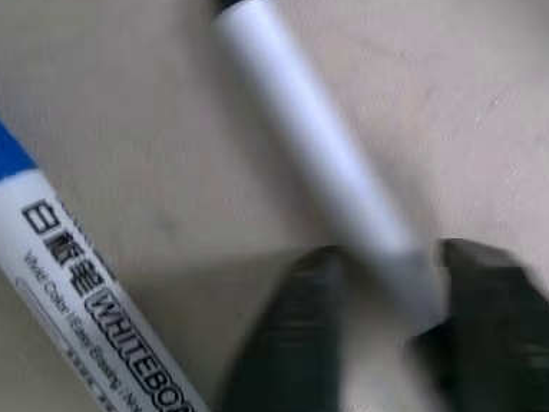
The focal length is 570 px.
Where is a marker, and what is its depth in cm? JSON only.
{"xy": [16, 213], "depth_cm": 9.0}
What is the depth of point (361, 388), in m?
0.107
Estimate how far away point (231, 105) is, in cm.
10.8
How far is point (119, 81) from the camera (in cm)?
10.7
